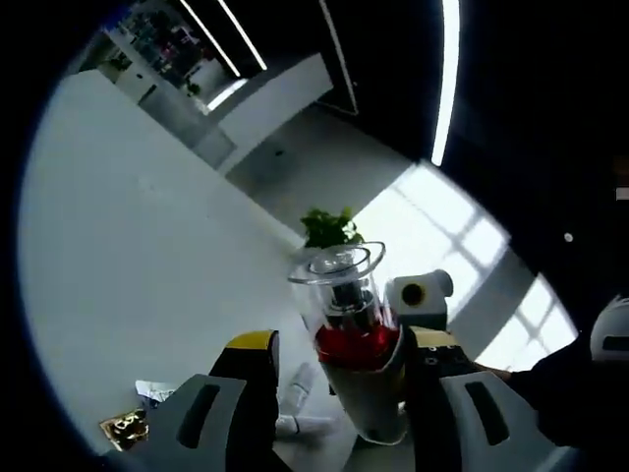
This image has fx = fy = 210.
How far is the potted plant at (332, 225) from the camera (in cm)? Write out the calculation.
Actual span ≈ 25.9 cm
Edge pixels: (305, 230), (353, 223)
Span in the image = √((353 − 305)² + (230 − 223)²) = 49 px
Distance from the camera = focal length × actual span / span in the image = 210 × 25.9 / 49 = 111.0 cm
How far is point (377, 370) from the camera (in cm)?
8.3
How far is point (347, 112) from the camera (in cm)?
283.5
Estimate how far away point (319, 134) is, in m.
2.90
